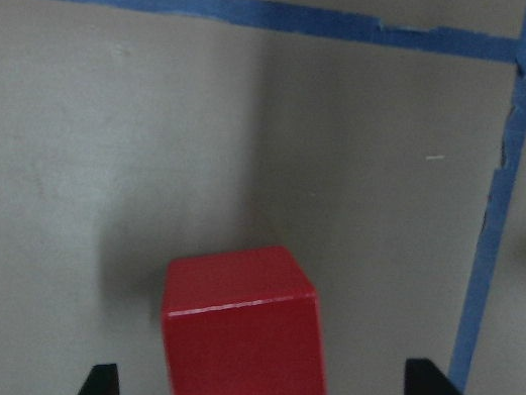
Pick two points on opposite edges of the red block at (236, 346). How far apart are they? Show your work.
Physical size ≈ 4.8 cm
Edges: (167, 356), (319, 336)
Size in pixels = sqrt((319 - 167)^2 + (356 - 336)^2) = 153 px
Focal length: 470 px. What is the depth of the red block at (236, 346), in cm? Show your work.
Distance from the camera = focal length * physical size / size in pixels = 470 * 4.8 / 153 = 14.7 cm
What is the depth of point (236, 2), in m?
0.173
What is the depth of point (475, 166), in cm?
19.5
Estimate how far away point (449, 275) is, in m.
0.205
